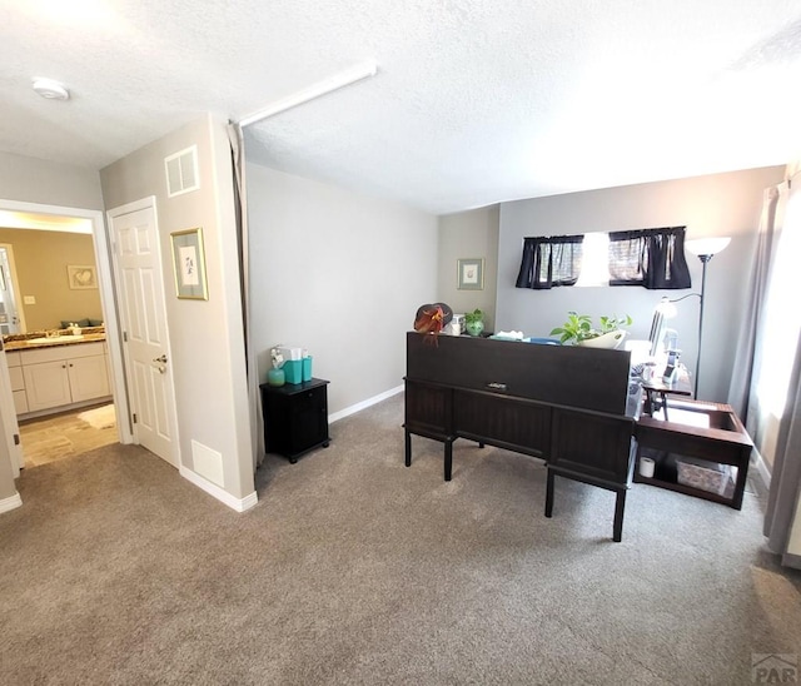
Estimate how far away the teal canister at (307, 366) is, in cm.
318.8
